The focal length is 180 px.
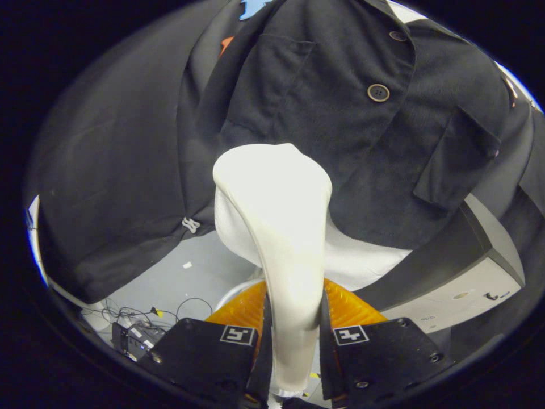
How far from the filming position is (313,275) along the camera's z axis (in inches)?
4.29

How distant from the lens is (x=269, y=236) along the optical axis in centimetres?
11.8

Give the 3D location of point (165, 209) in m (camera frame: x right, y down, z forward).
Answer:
(-0.643, 0.033, 0.952)

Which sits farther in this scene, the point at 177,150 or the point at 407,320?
the point at 177,150

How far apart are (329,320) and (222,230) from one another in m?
0.237

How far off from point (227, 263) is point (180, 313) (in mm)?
501

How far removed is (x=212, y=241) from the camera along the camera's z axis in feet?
3.873

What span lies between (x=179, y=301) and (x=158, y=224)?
1.793 feet

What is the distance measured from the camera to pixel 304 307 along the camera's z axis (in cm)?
9.5

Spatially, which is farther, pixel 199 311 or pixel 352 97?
pixel 199 311

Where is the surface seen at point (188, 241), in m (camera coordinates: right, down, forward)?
(-0.590, 0.285, 1.143)

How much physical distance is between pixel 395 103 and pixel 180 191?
3.462 ft

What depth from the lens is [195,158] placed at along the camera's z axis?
34.30 inches

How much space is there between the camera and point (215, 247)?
1145 millimetres

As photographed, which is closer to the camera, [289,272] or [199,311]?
[289,272]

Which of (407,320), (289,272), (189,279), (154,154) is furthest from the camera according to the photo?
(189,279)

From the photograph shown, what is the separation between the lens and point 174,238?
110.1 cm

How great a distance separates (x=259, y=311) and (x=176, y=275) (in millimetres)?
1131

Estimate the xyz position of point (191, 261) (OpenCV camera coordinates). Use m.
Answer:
(-0.531, 0.408, 1.037)

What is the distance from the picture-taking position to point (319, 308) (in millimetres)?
96

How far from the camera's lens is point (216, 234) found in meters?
1.221

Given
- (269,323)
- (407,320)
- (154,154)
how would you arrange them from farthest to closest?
(154,154)
(269,323)
(407,320)

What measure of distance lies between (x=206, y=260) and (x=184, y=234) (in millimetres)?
264
